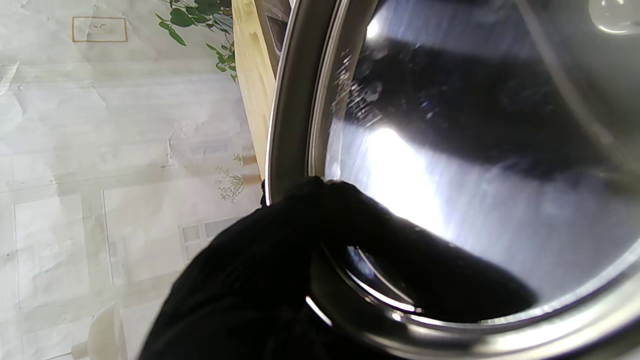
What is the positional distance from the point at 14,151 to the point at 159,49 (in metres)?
0.428

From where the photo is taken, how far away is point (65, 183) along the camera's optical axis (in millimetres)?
605

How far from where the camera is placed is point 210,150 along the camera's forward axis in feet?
2.382

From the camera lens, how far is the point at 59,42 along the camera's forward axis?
2.313ft

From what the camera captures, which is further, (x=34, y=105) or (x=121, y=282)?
(x=34, y=105)

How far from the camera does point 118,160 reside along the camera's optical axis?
2.136 feet

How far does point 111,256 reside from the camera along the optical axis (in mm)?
591

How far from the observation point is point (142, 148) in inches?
26.62

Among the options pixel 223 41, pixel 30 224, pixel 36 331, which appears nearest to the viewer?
pixel 36 331

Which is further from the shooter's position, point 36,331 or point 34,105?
point 34,105

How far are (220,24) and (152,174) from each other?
0.538m

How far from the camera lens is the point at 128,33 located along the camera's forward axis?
0.763 meters

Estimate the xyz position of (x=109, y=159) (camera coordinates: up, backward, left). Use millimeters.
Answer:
(77, -646, 487)

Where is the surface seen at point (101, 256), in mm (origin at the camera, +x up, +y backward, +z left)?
(-141, -586, 461)

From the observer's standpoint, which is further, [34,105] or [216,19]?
[216,19]

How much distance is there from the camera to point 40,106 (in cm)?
64.1

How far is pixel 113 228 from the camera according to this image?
0.607 meters

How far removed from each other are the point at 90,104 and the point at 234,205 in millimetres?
434

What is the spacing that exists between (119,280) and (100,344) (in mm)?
125

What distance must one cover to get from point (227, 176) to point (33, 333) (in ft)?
1.620

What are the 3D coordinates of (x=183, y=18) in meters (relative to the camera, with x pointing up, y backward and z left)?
(0.531, -0.831, 0.402)

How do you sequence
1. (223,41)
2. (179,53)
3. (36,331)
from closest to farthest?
(36,331)
(179,53)
(223,41)

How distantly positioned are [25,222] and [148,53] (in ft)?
1.678
